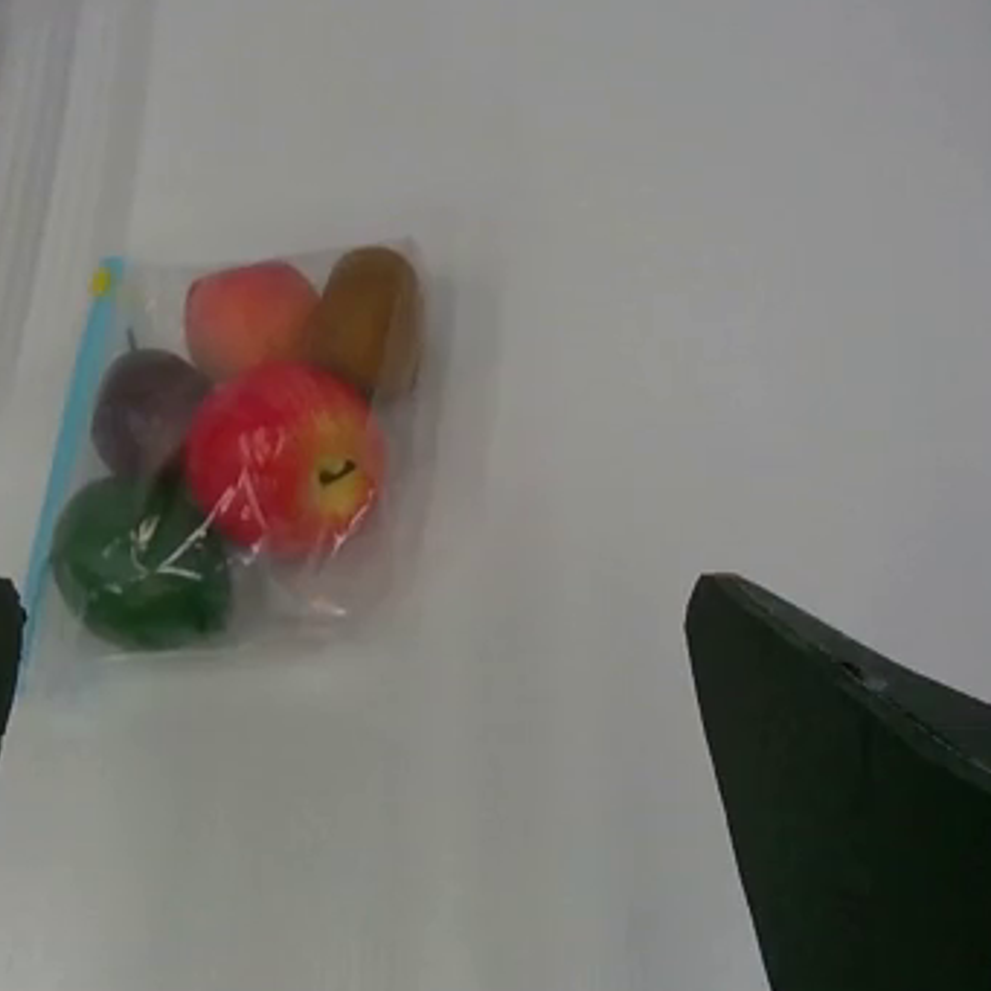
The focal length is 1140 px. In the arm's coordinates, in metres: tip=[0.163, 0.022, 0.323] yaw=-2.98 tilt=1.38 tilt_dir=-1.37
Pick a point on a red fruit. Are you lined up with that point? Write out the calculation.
Red fruit: at (283, 451)
Where the gripper would land if lowered straight down: (526, 902)
Error right in the image ≈ -0.079 m
Error up in the image ≈ 0.159 m
Image right, in the arm's axes = (cos(yaw), sin(yaw)) = (cos(-2.98), sin(-2.98)) = (-0.987, -0.161)
Image up, in the arm's axes = (-sin(yaw), cos(yaw)) = (0.161, -0.987)
Move = error right · image right + error up · image up = -0.079 · (-0.987, -0.161) + 0.159 · (0.161, -0.987) = (0.104, -0.144) m
Target = tip + move = (0.163, 0.022) + (0.104, -0.144) = (0.267, -0.122) m
Distance to move = √(0.104² + (-0.144)²) = 0.178 m
Lined up (within 0.02 m)? 0.178 ≥ 0.02, so no
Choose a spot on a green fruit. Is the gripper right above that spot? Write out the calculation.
Green fruit: at (135, 559)
Where the gripper would land if lowered straight down: (526, 902)
Error right in the image ≈ -0.142 m
Error up in the image ≈ 0.123 m
Image right, in the arm's axes = (cos(yaw), sin(yaw)) = (cos(-2.98), sin(-2.98)) = (-0.987, -0.161)
Image up, in the arm's axes = (-sin(yaw), cos(yaw)) = (0.161, -0.987)
Move = error right · image right + error up · image up = -0.142 · (-0.987, -0.161) + 0.123 · (0.161, -0.987) = (0.160, -0.099) m
Target = tip + move = (0.163, 0.022) + (0.160, -0.099) = (0.323, -0.077) m
Distance to move = √(0.160² + (-0.099)²) = 0.188 m
Lined up (within 0.02 m)? 0.188 ≥ 0.02, so no
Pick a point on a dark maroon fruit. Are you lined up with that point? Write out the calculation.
Dark maroon fruit: at (149, 399)
Where the gripper would land if lowered straight down: (526, 902)
Error right in the image ≈ -0.146 m
Error up in the image ≈ 0.203 m
Image right, in the arm's axes = (cos(yaw), sin(yaw)) = (cos(-2.98), sin(-2.98)) = (-0.987, -0.161)
Image up, in the arm's axes = (-sin(yaw), cos(yaw)) = (0.161, -0.987)
Move = error right · image right + error up · image up = -0.146 · (-0.987, -0.161) + 0.203 · (0.161, -0.987) = (0.177, -0.177) m
Target = tip + move = (0.163, 0.022) + (0.177, -0.177) = (0.340, -0.155) m
Distance to move = √(0.177² + (-0.177)²) = 0.250 m
Lined up (within 0.02 m)? 0.250 ≥ 0.02, so no
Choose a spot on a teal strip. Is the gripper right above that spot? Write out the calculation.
Teal strip: at (91, 358)
Where the gripper would land if lowered straight down: (526, 902)
Error right in the image ≈ -0.198 m
Error up in the image ≈ 0.257 m
Image right, in the arm's axes = (cos(yaw), sin(yaw)) = (cos(-2.98), sin(-2.98)) = (-0.987, -0.161)
Image up, in the arm's axes = (-sin(yaw), cos(yaw)) = (0.161, -0.987)
Move = error right · image right + error up · image up = -0.198 · (-0.987, -0.161) + 0.257 · (0.161, -0.987) = (0.237, -0.222) m
Target = tip + move = (0.163, 0.022) + (0.237, -0.222) = (0.400, -0.200) m
Distance to move = √(0.237² + (-0.222)²) = 0.325 m
Lined up (within 0.02 m)? 0.325 ≥ 0.02, so no
